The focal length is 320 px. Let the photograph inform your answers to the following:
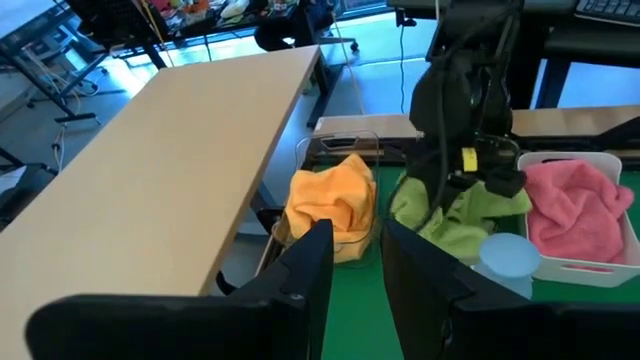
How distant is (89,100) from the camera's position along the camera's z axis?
3705mm

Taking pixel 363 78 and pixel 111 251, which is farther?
pixel 363 78

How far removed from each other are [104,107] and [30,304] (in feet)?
11.329

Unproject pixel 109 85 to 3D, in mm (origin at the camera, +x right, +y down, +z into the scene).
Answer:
(-2553, -1173, 3834)

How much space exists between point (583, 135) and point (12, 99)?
5365mm

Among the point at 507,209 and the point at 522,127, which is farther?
the point at 522,127

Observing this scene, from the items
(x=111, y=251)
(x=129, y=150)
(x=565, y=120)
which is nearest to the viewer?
(x=565, y=120)

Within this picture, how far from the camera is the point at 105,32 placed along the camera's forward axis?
2065 millimetres

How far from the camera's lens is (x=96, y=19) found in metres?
2.015

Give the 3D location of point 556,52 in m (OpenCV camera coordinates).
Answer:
(0.537, -0.302, 0.737)

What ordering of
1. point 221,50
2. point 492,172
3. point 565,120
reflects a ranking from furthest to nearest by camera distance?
point 221,50 → point 565,120 → point 492,172

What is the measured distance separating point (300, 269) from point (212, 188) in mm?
758

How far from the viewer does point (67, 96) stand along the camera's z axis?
378.6 cm

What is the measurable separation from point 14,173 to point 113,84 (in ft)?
5.054

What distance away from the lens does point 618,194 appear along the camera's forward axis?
460 mm

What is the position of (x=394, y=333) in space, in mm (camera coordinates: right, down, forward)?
(108, 226, 486)

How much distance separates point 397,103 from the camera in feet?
7.286

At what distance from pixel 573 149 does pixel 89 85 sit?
4.770 metres

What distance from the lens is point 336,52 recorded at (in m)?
2.878

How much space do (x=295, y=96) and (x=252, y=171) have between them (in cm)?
30.5

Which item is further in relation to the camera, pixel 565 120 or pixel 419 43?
pixel 419 43

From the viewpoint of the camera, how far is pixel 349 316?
0.520 meters

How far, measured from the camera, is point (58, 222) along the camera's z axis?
2.842 ft
